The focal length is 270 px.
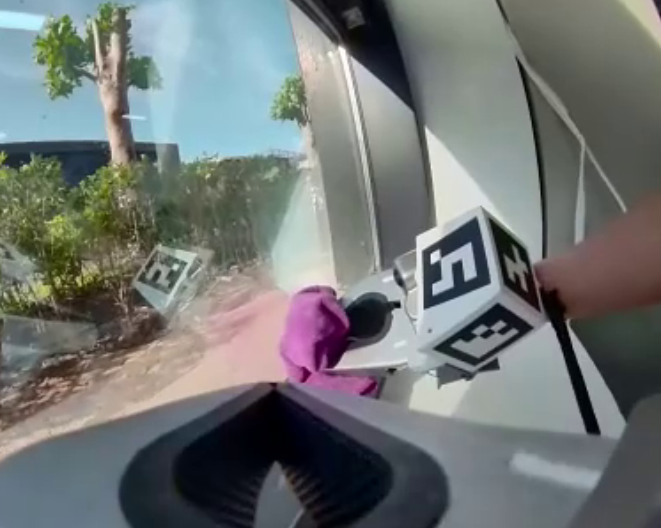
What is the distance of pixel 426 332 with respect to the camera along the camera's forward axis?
0.176 metres

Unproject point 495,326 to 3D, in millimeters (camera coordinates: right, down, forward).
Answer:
(105, 39, 162)

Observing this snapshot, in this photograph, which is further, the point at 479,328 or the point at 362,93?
the point at 362,93

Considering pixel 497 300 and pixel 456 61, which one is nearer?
pixel 497 300

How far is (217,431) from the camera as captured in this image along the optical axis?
66 mm

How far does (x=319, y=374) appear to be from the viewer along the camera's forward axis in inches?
9.98

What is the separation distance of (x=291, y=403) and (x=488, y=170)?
62.6 centimetres

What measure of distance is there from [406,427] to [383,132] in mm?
592

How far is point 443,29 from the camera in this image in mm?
471

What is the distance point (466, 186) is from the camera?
569 mm

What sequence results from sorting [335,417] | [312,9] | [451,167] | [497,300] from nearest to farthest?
[335,417], [497,300], [312,9], [451,167]

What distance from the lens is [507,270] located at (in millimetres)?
157

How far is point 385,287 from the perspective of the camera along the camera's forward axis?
26.5 cm

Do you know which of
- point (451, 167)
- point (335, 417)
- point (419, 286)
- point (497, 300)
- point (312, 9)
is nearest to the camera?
point (335, 417)

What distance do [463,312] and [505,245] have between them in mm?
57

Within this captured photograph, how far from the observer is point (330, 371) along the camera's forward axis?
0.251m

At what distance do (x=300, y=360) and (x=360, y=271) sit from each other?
1.531ft

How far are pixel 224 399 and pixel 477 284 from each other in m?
0.149

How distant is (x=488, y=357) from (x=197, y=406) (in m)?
0.192

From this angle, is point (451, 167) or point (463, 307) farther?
point (451, 167)

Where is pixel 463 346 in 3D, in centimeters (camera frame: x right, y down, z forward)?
(9.0, 5.4, 17.4)

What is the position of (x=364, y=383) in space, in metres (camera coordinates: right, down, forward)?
(0.036, 0.119, 0.260)

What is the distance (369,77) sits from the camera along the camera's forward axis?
0.523 meters
